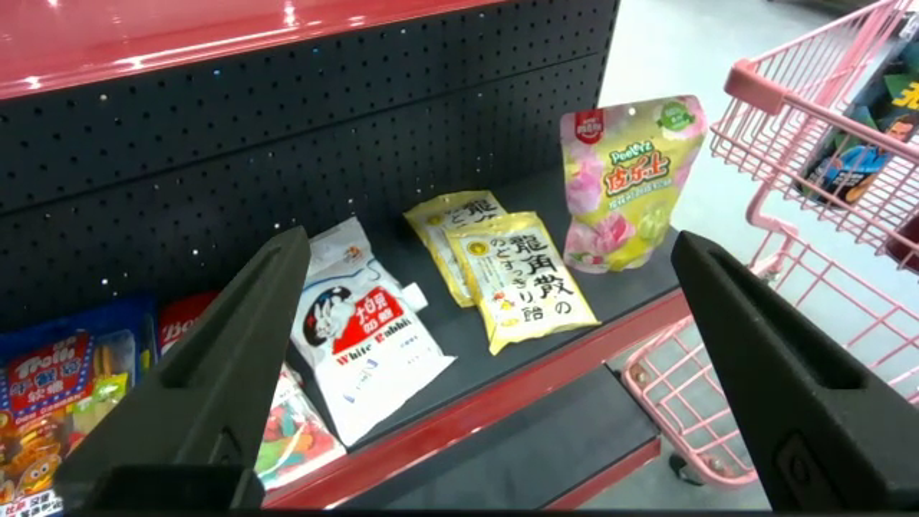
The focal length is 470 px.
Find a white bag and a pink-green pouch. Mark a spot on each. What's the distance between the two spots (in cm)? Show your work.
White bag: pixel (352, 323), depth: about 48.8 cm
Pink-green pouch: pixel (631, 181), depth: about 52.4 cm
Difference in the image plane: about 34.0 cm
Depth difference = 52.4 - 48.8 = 3.6 cm
Straight-line distance = sqrt(difference in the image plane^2 + depth difference^2) = sqrt(34.0^2 + 3.6^2) = 34.2 cm
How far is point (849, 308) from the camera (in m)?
1.219
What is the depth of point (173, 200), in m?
0.503
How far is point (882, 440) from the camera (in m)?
0.068
